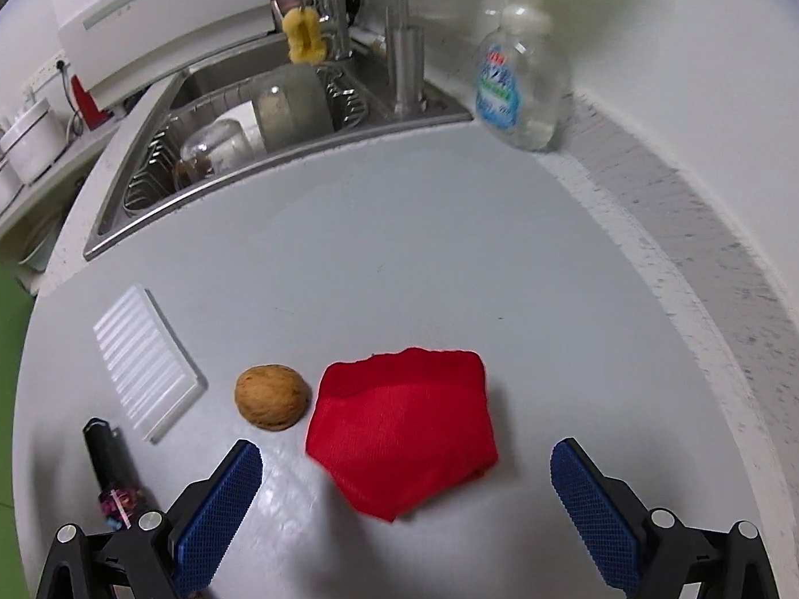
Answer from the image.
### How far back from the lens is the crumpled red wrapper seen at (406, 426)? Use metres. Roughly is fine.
0.11 m or so.

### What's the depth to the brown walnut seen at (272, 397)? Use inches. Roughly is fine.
The depth is 6 in.

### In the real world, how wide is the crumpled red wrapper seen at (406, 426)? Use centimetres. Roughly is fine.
The crumpled red wrapper seen at (406, 426): about 6 cm.

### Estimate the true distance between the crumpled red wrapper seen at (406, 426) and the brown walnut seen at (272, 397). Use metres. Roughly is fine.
About 0.07 m, straight-line.

